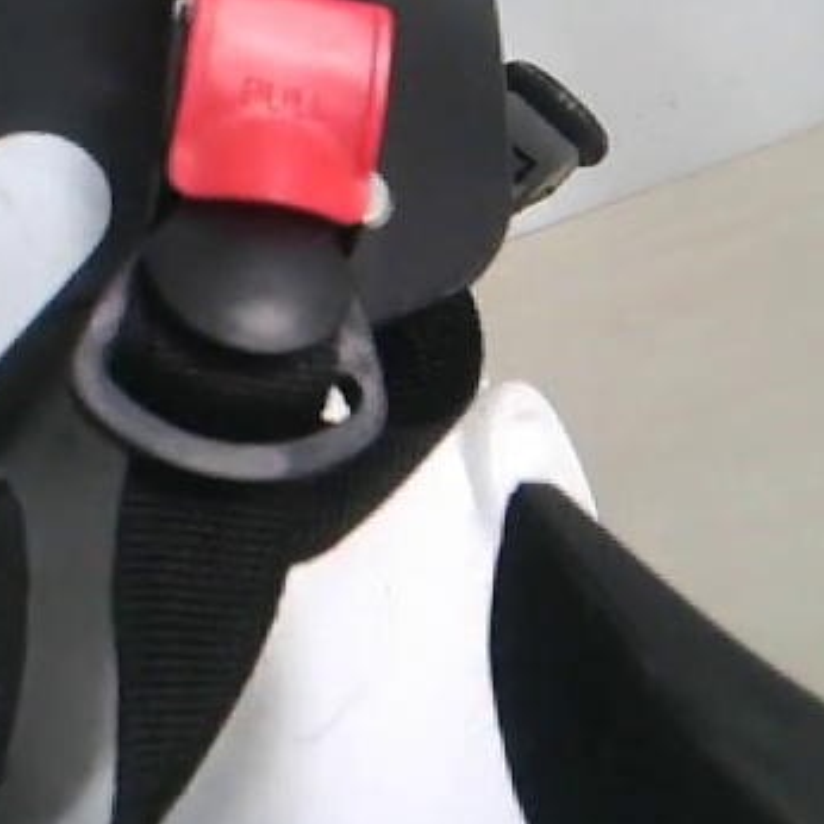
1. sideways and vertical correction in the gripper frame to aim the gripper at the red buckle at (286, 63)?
right by 0.2 cm and up by 4.8 cm
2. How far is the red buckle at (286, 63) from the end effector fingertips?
5.1 cm
